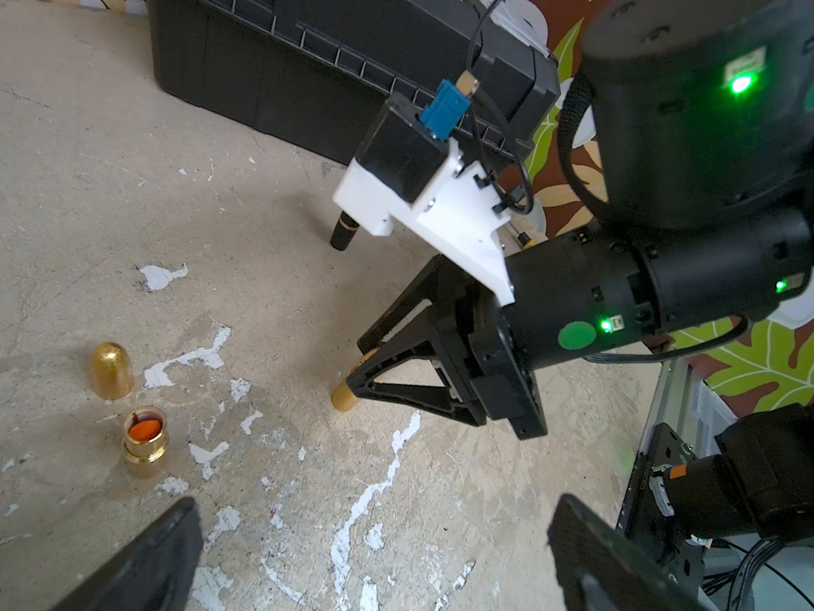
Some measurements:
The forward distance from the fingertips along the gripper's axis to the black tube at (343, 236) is 27.5 cm.
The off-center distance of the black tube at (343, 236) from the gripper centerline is 3.6 cm left.
